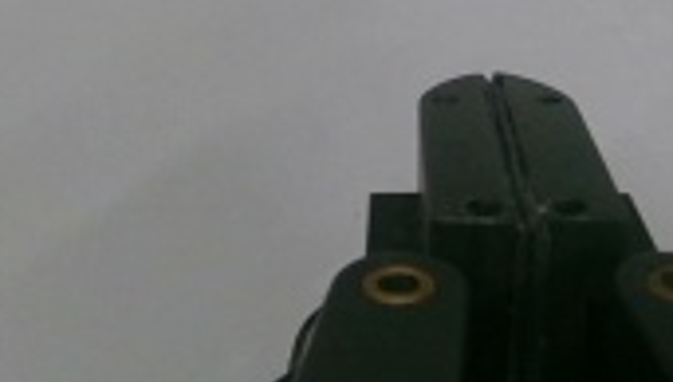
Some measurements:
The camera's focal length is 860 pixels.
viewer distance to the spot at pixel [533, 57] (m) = 0.163
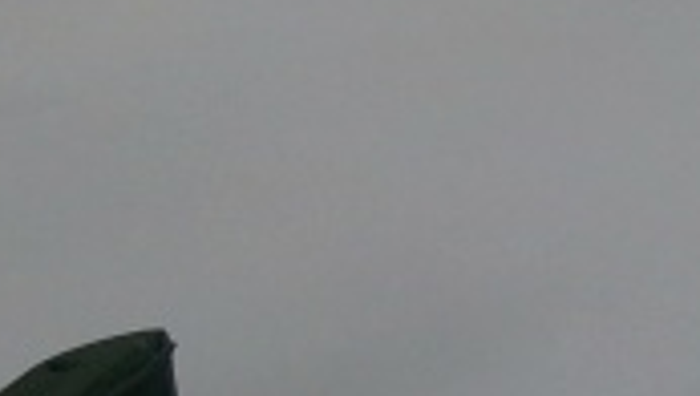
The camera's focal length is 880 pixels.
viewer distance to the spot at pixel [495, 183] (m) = 0.243
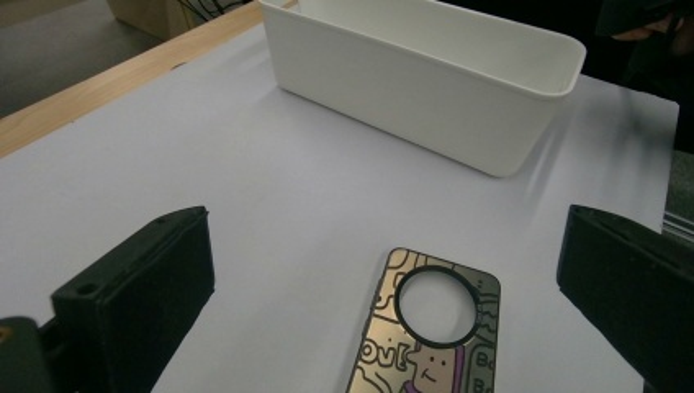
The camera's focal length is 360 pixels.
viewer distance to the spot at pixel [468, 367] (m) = 0.205
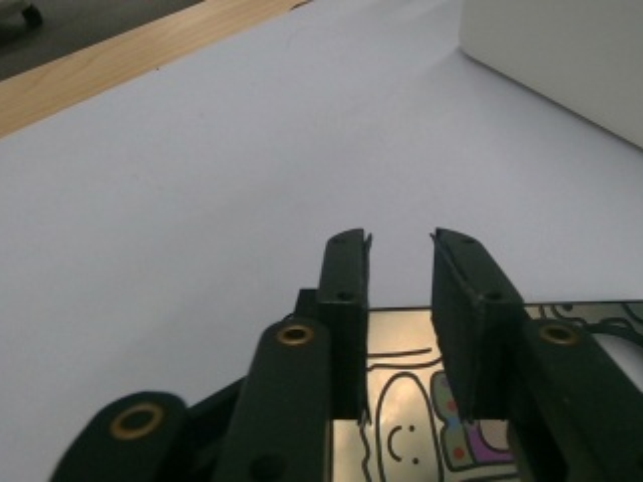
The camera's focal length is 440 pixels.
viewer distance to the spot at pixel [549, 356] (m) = 0.064
